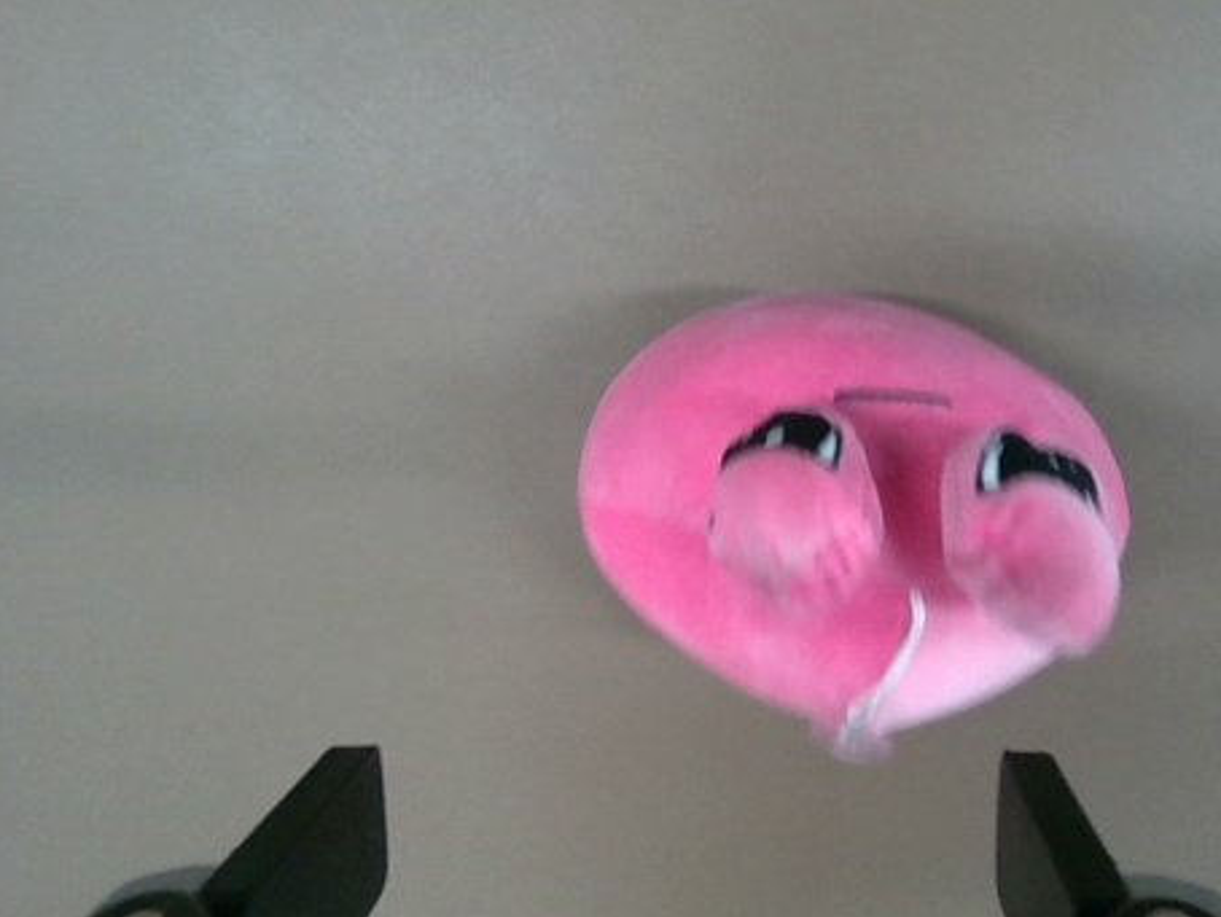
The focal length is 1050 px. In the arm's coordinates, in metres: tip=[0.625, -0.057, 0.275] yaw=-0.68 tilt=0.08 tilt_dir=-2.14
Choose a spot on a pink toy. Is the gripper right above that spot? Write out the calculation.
Pink toy: pixel (843, 512)
Going straight down, the gripper lands at: (717, 539)
Gap right in the image ≈ 0.034 m
Gap up in the image ≈ 0.020 m
Image right, in the arm's axes = (cos(yaw), sin(yaw)) = (cos(-0.68), sin(-0.68)) = (0.778, -0.629)
Image up, in the arm's axes = (-sin(yaw), cos(yaw)) = (0.629, 0.778)
Move = gap right · image right + gap up · image up = 0.034 · (0.778, -0.629) + 0.020 · (0.629, 0.778) = (0.039, -0.006) m
New position = tip + move = (0.625, -0.057) + (0.039, -0.006) = (0.664, -0.063) m
Distance to move = √(0.039² + (-0.006)²) = 0.039 m
Lined up (within 0.02 m)? 0.039 ≥ 0.02, so no
